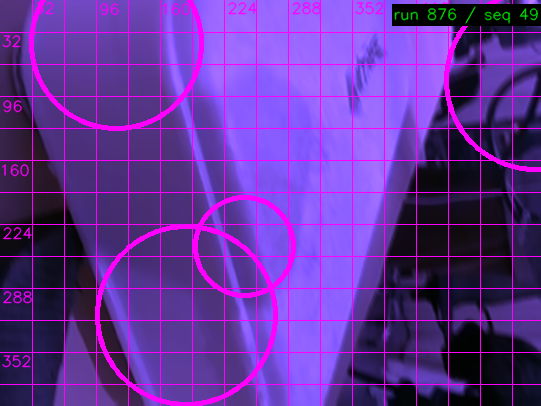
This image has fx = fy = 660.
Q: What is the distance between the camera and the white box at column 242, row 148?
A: Approximately 83 millimetres.
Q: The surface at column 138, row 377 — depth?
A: Approximately 100 millimetres.
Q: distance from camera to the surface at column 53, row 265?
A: Approximately 80 millimetres.
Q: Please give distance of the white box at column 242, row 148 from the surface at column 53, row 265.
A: Approximately 28 millimetres.
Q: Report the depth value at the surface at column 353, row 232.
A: Approximately 139 millimetres.
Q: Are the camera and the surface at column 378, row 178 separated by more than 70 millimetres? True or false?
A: True.
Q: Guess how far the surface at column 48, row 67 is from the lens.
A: Approximately 79 millimetres.
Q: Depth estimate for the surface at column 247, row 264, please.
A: Approximately 88 millimetres.
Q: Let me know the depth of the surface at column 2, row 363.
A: Approximately 69 millimetres.
